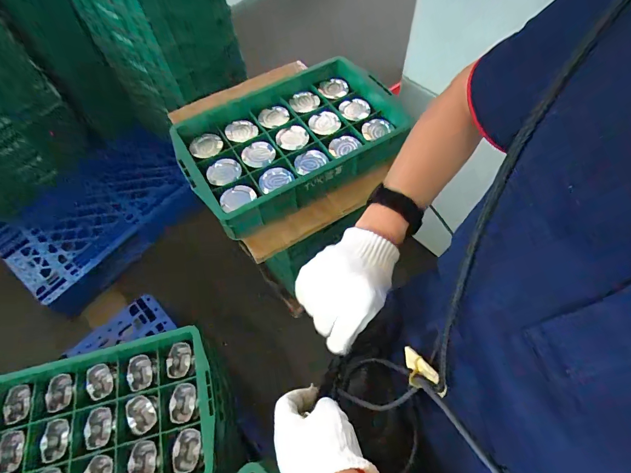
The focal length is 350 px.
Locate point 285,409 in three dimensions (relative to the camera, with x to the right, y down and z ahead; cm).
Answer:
(-3.1, 17.5, 35.3)

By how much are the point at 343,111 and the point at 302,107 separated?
10.3cm

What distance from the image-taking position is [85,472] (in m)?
0.709

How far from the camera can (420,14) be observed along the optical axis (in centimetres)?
80.9

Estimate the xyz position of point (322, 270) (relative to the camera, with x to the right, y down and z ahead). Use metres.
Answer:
(0.008, 0.037, 0.379)

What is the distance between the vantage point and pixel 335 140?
32.69 inches

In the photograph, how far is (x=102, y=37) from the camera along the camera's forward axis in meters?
1.130

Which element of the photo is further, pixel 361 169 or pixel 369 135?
pixel 369 135

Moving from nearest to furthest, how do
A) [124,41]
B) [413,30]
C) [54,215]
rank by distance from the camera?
[413,30], [124,41], [54,215]

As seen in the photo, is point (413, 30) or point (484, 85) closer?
point (484, 85)

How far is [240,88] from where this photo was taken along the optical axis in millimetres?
967

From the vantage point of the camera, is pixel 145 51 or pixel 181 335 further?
pixel 145 51

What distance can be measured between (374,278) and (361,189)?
46.8cm

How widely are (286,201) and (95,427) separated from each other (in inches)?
25.77

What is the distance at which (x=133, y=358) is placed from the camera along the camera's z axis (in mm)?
834

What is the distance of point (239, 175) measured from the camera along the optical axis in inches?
30.75

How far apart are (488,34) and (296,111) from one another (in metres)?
0.545

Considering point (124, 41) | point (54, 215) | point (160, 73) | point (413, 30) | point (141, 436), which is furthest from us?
point (54, 215)

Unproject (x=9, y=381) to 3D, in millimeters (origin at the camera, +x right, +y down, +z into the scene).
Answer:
(-690, 328, 786)

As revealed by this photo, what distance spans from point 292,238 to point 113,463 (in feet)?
1.942

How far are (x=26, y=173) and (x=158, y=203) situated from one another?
458 millimetres

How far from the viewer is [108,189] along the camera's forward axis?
140.3cm

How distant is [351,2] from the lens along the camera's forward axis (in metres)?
1.031
